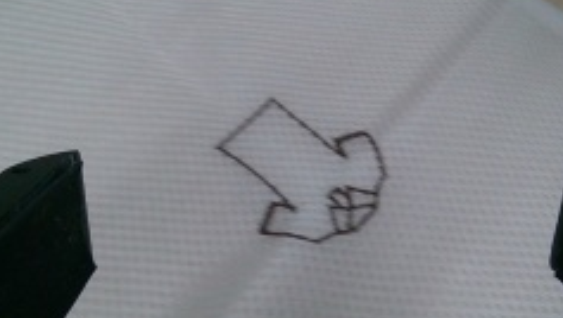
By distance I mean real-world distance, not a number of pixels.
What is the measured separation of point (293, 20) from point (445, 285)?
0.464ft

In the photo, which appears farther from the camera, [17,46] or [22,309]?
[17,46]

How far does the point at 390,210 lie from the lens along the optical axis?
0.208 metres

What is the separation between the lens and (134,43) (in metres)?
0.243

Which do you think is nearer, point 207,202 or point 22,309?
point 22,309

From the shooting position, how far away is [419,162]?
0.716ft

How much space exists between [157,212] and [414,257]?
0.102m

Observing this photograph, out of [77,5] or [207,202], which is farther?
[77,5]

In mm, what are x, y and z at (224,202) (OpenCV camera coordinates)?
(-23, 18, 208)

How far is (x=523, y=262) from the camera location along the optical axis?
200mm

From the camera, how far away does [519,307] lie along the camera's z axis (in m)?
0.192

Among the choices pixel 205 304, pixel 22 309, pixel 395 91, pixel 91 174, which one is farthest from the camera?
pixel 395 91

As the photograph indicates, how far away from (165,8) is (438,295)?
0.592 feet

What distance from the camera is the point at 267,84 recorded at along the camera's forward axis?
9.24 inches

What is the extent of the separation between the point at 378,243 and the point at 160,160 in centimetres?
9.6

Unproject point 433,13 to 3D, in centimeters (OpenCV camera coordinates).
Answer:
(7.6, -7.3, 25.8)

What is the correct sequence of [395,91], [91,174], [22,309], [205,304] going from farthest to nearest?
1. [395,91]
2. [91,174]
3. [205,304]
4. [22,309]

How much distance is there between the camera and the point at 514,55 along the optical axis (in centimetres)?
24.6

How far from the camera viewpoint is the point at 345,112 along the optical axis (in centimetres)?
22.9

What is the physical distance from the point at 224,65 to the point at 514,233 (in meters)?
0.144

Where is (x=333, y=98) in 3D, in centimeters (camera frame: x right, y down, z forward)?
(2.3, -2.7, 23.3)

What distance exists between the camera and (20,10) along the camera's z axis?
24.9cm

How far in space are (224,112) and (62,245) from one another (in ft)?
0.482
